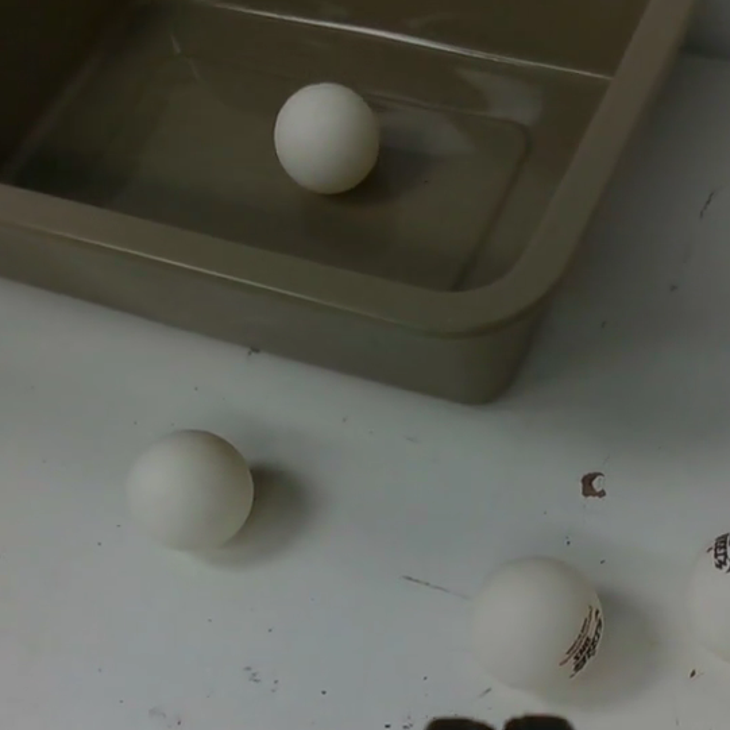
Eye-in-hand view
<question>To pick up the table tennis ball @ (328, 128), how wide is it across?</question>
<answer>1.5 inches</answer>
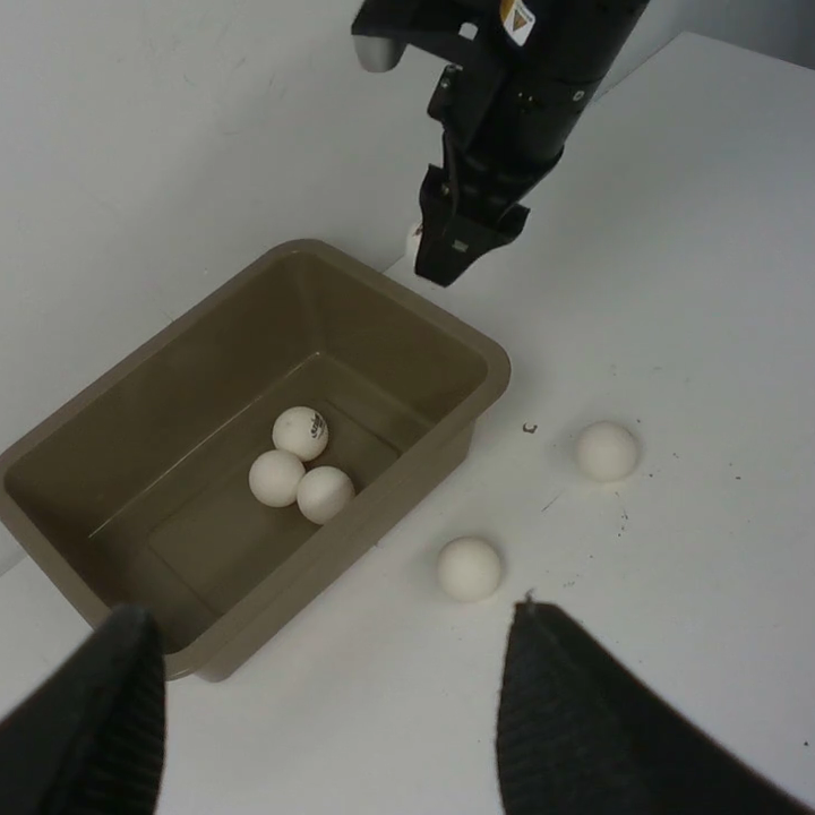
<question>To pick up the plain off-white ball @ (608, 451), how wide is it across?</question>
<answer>1.5 inches</answer>
